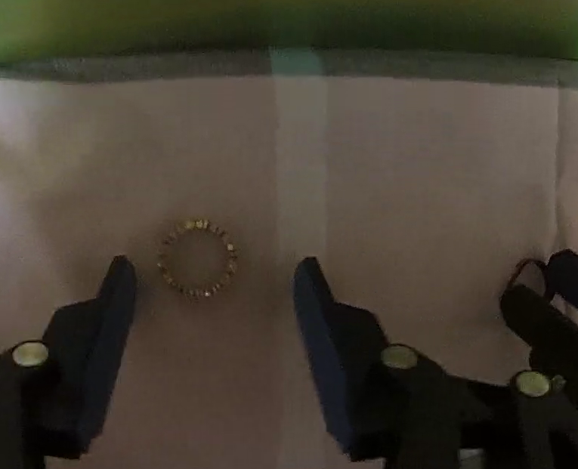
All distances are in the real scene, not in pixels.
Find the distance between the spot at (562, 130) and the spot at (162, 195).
0.149 metres
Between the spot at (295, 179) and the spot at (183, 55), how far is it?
0.049 metres
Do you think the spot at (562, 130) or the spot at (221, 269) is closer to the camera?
the spot at (221, 269)
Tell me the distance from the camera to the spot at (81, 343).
0.083 metres
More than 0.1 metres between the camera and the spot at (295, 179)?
yes
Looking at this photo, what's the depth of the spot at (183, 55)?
0.126 metres
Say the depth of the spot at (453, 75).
0.146 metres
